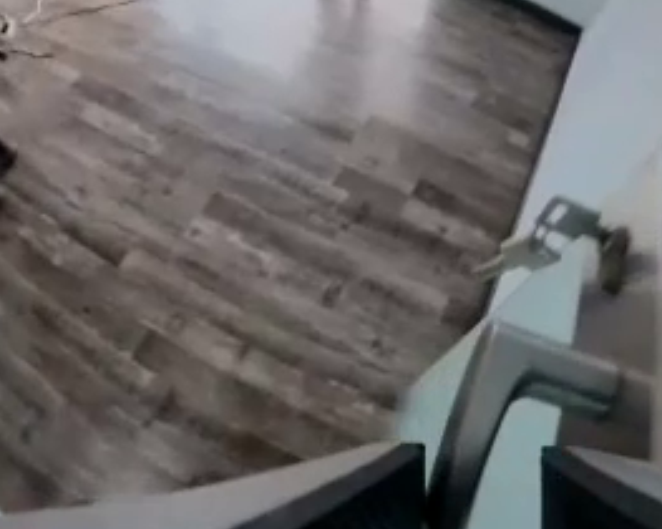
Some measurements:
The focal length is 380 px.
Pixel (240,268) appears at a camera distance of 4 feet.
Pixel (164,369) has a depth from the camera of 4 feet.
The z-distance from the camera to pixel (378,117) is 5 feet.
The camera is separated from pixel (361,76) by 5 feet.
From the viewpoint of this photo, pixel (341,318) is 4 feet away.
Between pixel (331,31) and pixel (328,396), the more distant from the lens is pixel (331,31).
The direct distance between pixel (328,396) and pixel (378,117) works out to 4 feet.
